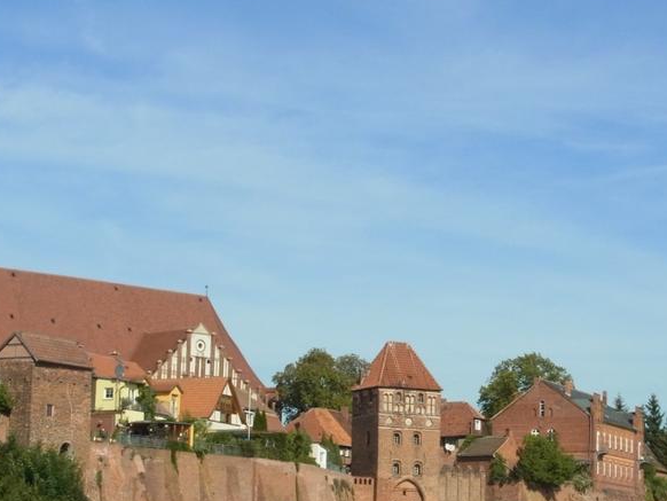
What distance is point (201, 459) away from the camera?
2934 inches

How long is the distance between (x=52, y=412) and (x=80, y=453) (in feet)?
7.50

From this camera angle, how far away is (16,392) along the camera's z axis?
66.3 metres

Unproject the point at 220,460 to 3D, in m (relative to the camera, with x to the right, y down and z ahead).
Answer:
(-5.80, 10.80, 75.60)

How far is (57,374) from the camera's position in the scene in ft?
220

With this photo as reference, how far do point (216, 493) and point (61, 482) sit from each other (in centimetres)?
1274

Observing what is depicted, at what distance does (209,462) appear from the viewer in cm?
7481

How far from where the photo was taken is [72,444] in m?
66.6

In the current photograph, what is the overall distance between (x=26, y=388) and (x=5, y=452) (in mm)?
3452

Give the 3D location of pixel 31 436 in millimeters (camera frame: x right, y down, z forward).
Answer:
(-13323, 8212, 65348)

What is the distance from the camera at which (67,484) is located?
6354 centimetres

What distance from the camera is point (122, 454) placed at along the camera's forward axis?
69.5 m

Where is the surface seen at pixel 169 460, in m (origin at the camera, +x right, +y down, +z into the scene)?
(-8.07, 10.31, 72.29)

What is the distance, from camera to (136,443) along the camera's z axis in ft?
236

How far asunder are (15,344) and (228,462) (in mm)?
14223

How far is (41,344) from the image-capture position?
6753 cm
